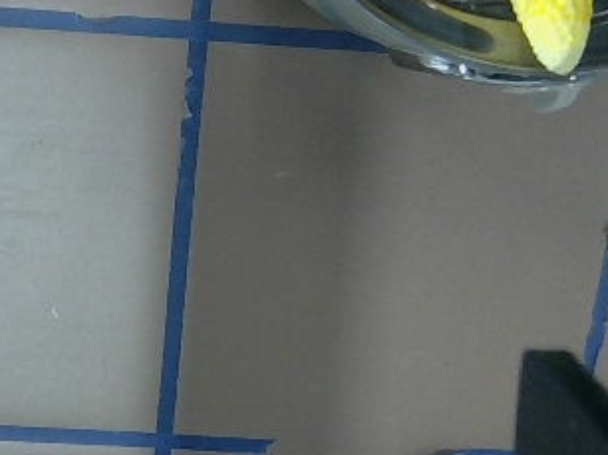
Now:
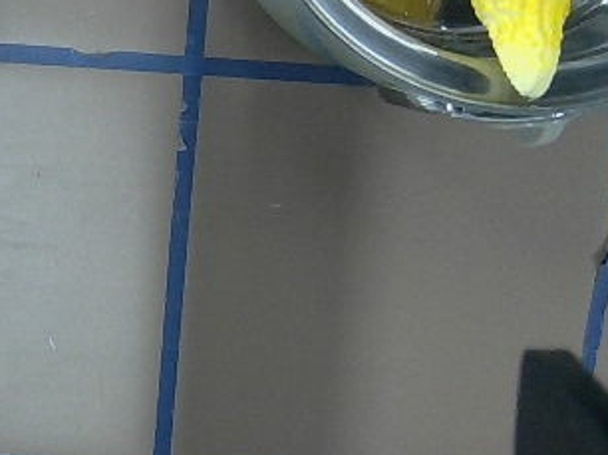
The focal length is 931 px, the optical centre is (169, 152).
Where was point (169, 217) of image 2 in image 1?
[174, 185]
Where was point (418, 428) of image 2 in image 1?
[424, 399]
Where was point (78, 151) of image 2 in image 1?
[81, 118]
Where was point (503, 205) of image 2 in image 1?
[514, 174]
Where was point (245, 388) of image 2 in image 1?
[250, 359]
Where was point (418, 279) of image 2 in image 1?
[426, 249]
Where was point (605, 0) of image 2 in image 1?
out of view
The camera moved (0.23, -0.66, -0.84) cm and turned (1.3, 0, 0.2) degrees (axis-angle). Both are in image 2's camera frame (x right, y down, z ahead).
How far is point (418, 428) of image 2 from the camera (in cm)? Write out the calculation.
Same point in image 1: (424, 399)
Lens distortion: small
Corrected for the turn = (424, 399) rotated by (-1.3, 0, -0.2) degrees = (427, 421)
Parallax in x = 427 - 418 = 9 px, too small to triangulate
Depth by eye ≈ 53.1 cm
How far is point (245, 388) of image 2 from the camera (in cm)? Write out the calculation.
Same point in image 1: (250, 359)
Lens distortion: small
Corrected for the turn = (250, 359) rotated by (-1.3, 0, -0.2) degrees = (251, 381)
Parallax in y = 381 - 388 = -7 px, too small to triangulate
Depth by eye ≈ 52.3 cm
